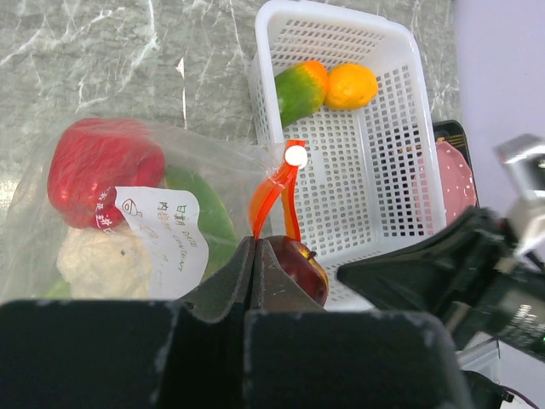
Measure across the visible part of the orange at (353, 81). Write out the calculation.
Physical size ≈ 6.2 cm
Opposite edges: (349, 109), (356, 64)
Apparent size = sqrt((356 - 349)^2 + (109 - 64)^2) = 46 px
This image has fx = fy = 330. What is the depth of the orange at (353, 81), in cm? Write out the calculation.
Depth = focal length * physical size / apparent size = 330 * 6.2 / 46 = 44.5 cm
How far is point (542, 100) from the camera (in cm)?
62.3
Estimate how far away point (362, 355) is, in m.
0.030
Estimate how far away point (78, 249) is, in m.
0.277
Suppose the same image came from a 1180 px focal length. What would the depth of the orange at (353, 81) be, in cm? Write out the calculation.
Depth = focal length * physical size / apparent size = 1180 * 6.2 / 46 = 159.0 cm
